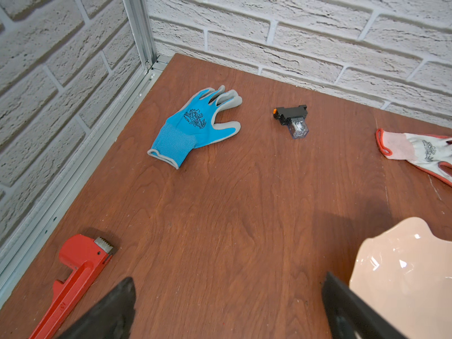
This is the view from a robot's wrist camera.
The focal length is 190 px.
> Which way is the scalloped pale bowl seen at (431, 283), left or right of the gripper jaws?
right
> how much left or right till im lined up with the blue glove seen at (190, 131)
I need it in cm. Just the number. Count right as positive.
-7.8
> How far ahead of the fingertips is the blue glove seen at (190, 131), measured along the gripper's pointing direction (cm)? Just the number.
30.1
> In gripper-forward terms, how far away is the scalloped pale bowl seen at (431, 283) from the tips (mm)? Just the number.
120
